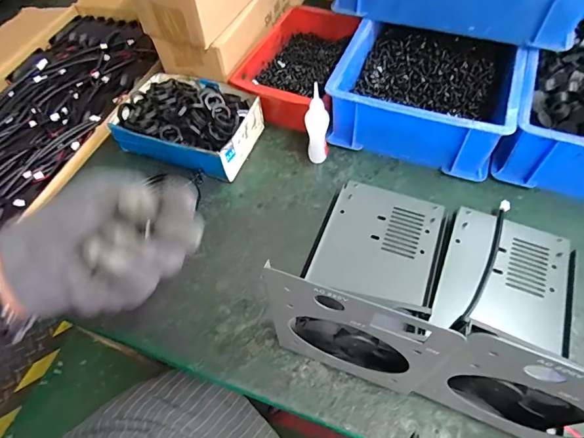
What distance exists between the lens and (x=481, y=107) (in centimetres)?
47.5

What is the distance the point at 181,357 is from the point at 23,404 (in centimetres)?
102.8

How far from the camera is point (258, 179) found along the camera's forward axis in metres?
0.470

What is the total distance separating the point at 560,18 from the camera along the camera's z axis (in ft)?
1.378

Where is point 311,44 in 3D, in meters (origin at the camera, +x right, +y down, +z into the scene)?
(0.029, -0.263, 0.584)

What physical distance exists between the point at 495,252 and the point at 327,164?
20.9 cm

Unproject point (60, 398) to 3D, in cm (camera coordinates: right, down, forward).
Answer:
(-64.0, 49.5, 107.2)

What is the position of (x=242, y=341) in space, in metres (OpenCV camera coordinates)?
(-0.046, 0.114, 0.361)

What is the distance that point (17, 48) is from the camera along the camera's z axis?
26.87 inches

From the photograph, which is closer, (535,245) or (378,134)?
(535,245)

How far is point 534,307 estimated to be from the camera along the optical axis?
1.177 ft

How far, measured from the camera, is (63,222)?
9.56 inches

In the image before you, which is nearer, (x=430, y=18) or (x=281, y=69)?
(x=430, y=18)

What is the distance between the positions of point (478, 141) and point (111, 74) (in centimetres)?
55.1

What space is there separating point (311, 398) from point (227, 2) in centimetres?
44.6

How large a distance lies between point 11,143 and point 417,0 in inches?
22.23

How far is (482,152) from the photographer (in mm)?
417

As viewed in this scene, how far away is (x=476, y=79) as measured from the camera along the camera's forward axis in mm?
491

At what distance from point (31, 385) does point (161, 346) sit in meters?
1.016

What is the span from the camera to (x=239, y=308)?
0.379 metres

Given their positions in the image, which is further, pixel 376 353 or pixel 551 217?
pixel 551 217

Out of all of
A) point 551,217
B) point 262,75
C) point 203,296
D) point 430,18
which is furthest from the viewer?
point 262,75

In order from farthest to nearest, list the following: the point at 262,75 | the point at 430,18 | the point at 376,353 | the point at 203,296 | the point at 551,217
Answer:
the point at 262,75 → the point at 430,18 → the point at 551,217 → the point at 203,296 → the point at 376,353
